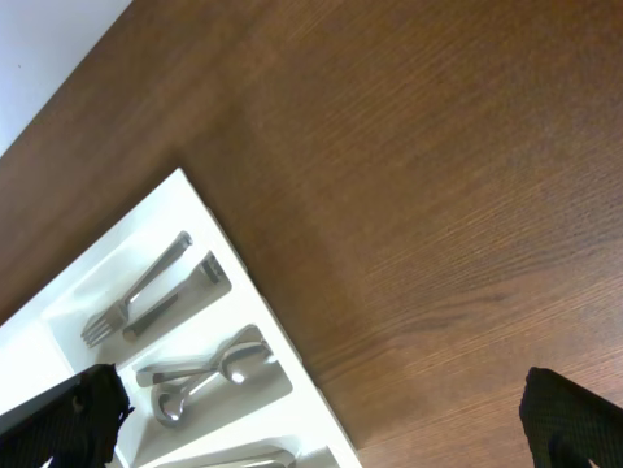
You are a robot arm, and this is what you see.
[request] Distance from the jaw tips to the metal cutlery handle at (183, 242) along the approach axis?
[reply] 31.2 centimetres
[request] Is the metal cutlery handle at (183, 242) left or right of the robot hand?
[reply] Left
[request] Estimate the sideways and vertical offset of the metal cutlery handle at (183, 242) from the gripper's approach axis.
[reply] 14.0 centimetres to the left, 11.6 centimetres down
